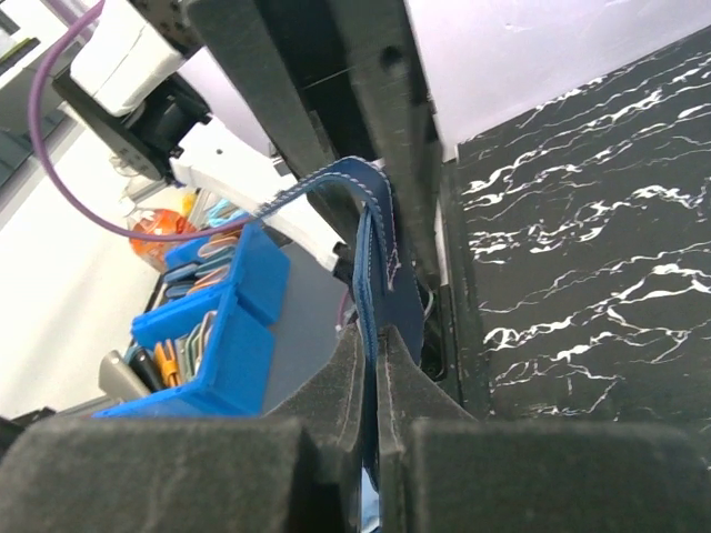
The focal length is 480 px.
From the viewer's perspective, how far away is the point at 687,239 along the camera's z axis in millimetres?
444

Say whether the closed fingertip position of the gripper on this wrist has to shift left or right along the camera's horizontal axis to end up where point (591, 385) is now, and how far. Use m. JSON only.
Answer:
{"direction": "right", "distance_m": 0.209}

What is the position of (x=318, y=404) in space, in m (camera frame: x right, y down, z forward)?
(-0.006, 0.024, 0.083)

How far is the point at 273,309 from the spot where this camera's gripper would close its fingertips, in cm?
59.1

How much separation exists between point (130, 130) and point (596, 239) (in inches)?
18.95

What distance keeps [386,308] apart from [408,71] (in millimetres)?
83

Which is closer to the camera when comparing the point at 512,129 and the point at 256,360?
the point at 256,360

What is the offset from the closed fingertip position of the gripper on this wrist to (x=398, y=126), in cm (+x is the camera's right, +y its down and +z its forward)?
(1.5, -6.7, 1.5)

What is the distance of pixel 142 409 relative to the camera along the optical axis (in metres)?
0.593

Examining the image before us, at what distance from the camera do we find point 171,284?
78.4 cm

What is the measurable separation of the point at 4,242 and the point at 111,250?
483mm

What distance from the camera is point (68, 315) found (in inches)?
87.38

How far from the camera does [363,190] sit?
0.149 metres

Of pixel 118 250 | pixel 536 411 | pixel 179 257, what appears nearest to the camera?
pixel 536 411

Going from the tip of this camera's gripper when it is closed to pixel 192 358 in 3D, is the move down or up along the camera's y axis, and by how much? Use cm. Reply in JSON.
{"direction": "down", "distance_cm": 9.8}

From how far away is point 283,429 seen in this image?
0.034 meters

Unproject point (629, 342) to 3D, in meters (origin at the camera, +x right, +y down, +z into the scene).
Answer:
(0.244, 0.068, 0.415)

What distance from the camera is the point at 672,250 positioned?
444 mm

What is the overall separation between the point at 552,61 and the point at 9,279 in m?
2.261

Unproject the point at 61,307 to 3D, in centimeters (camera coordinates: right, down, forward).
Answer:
(-131.7, 18.3, 221.0)

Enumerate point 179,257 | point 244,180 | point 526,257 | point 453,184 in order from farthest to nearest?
point 179,257 → point 453,184 → point 526,257 → point 244,180

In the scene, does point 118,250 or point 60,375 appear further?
point 118,250

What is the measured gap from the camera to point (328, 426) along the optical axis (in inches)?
2.89

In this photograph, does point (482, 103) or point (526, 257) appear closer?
point (526, 257)

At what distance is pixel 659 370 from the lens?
0.387 m

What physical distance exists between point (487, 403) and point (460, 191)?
326 mm

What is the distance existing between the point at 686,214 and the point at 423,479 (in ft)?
1.767
